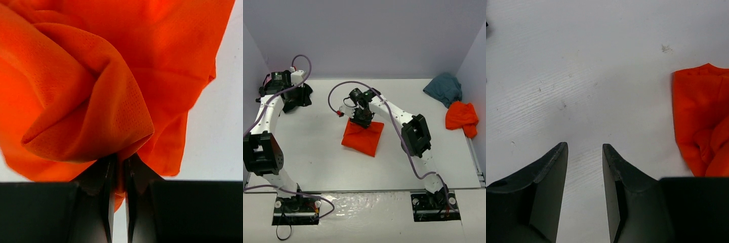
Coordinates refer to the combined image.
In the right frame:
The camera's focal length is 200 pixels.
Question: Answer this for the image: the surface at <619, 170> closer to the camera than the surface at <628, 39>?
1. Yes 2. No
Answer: 1

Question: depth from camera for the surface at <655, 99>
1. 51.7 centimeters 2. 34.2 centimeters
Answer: 2

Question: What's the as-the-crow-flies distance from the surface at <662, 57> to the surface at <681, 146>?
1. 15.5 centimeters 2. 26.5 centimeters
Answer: 1

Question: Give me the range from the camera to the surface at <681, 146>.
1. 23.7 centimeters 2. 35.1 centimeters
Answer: 2

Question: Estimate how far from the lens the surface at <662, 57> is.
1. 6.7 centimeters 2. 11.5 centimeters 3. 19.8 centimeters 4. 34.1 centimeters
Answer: 4

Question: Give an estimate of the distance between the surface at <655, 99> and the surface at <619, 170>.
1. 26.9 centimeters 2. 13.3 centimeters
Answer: 1

